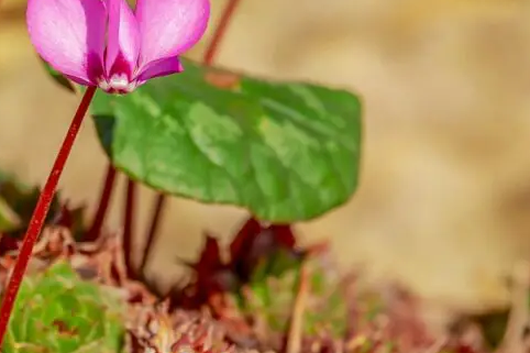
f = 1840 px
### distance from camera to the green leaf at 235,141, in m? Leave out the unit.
0.238

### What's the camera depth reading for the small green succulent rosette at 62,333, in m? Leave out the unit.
0.234

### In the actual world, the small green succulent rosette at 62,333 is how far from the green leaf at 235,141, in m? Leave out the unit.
0.033

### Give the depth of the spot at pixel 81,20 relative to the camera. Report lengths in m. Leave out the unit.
0.210

